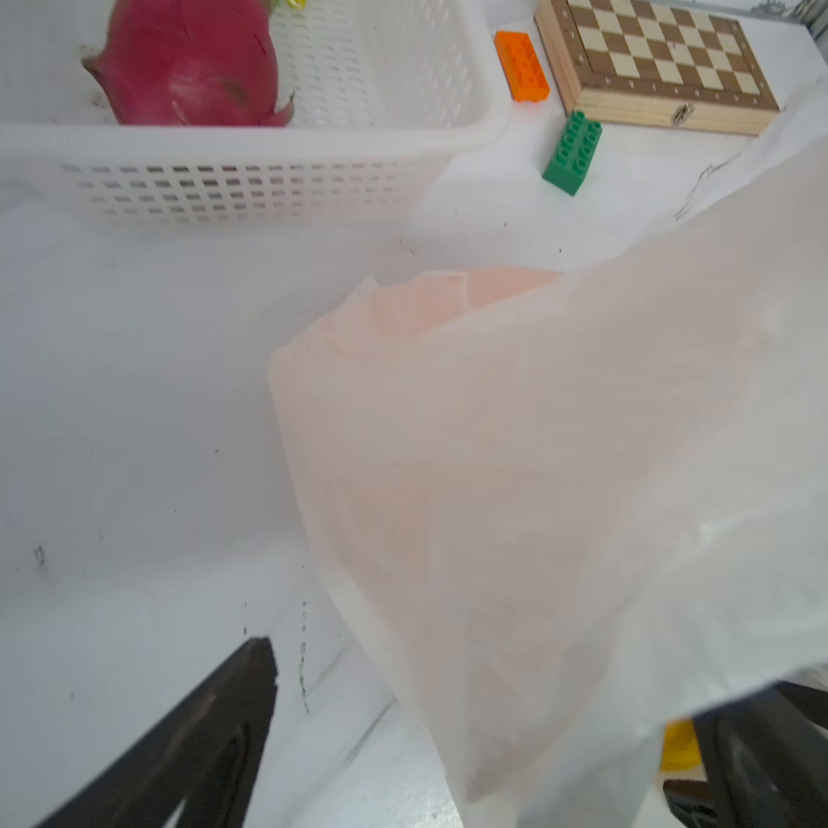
Which way sideways should the white basket seen at (257, 179) move so that it sits halfway across the photo horizontally?
(1) left
(2) right
Answer: 2
Which horizontal side of the robot's hand does the magenta dragon fruit seen at (186, 63) occupy in the photo?
(1) right
(2) left
Answer: 2
Would the gripper fingertips undershoot the magenta dragon fruit seen at (186, 63) given a forward move of 50 centimeters?
(1) Yes
(2) No
Answer: 2
Should the gripper move down or up in the image to line up with the magenta dragon fruit seen at (186, 63)?
(1) up
(2) down
Answer: 1
